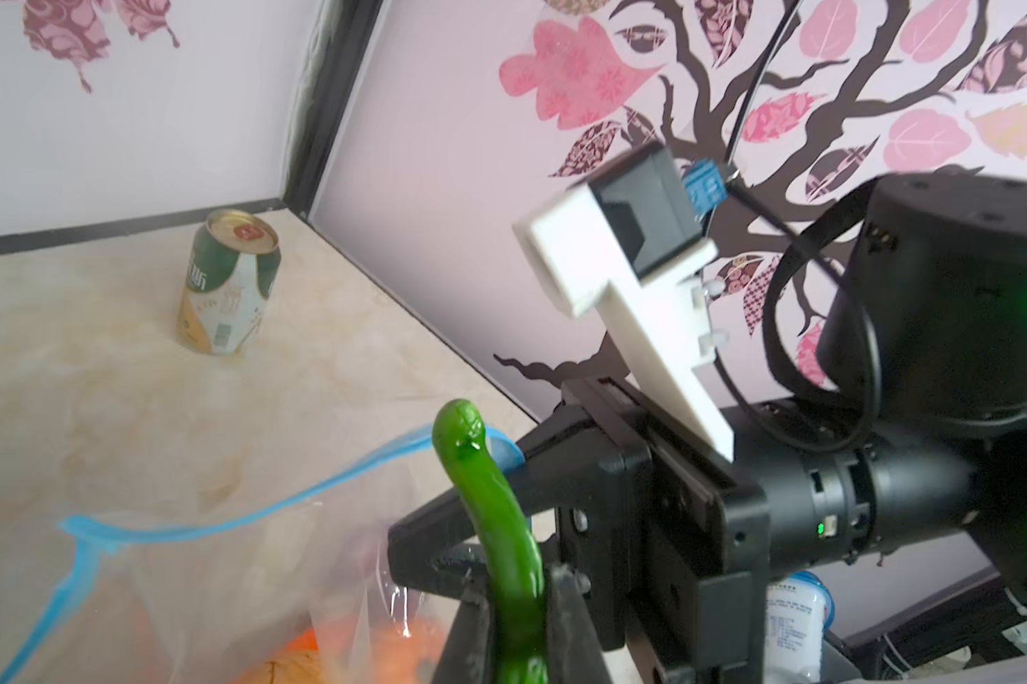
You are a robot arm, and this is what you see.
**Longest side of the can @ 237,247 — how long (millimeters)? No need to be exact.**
122 millimetres

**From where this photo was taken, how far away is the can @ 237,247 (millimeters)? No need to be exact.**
378 millimetres

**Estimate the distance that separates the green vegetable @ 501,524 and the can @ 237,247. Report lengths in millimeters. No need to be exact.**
384 millimetres

